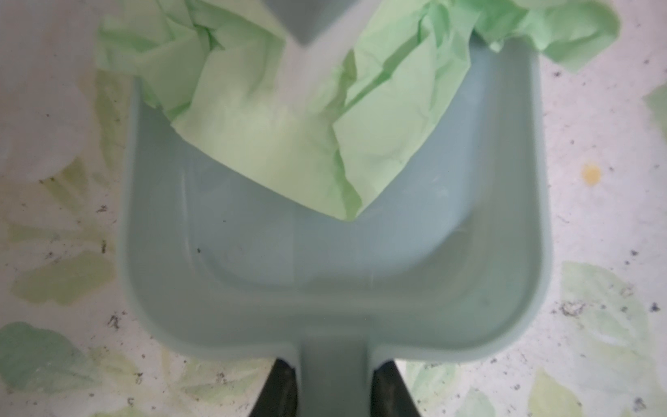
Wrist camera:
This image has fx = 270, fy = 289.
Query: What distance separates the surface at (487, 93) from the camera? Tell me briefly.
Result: Estimated at 10.1 centimeters.
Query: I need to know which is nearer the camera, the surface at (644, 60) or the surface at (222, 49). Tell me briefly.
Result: The surface at (222, 49), it seems.
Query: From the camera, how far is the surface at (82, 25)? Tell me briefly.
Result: The depth is 10.2 centimeters.
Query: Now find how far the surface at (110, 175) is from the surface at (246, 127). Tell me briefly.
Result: approx 7.2 centimeters
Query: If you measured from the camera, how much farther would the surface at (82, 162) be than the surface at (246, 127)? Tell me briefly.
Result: 3.0 centimeters farther.
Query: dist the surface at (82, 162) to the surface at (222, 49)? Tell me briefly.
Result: They're about 8.1 centimeters apart.
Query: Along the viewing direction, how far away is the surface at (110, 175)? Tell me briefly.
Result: Approximately 11.1 centimeters.
